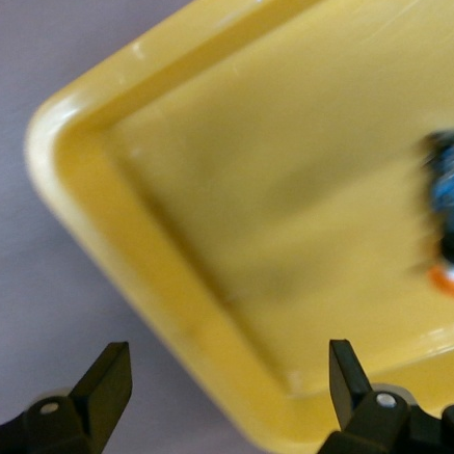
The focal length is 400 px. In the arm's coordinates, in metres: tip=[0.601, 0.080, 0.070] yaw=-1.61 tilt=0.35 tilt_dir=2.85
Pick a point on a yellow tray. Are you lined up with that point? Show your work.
Yellow tray: pixel (231, 163)
Going straight down, the gripper lands at: (246, 255)
Gap right in the image ~ -0.006 m
Gap up in the image ~ 0.055 m
Image right, in the arm's axes = (cos(yaw), sin(yaw)) = (cos(-1.61), sin(-1.61)) = (-0.039, -0.999)
Image up, in the arm's axes = (-sin(yaw), cos(yaw)) = (0.999, -0.039)
Move = gap right * image right + gap up * image up = -0.006 * (-0.039, -0.999) + 0.055 * (0.999, -0.039) = (0.055, 0.004) m
Target = tip + move = (0.601, 0.080) + (0.055, 0.004) = (0.656, 0.084) m
Distance to move = sqrt(0.055**2 + 0.004**2) = 0.055 m
Lined up (within 0.02 m)? 0.055 >= 0.02, so no
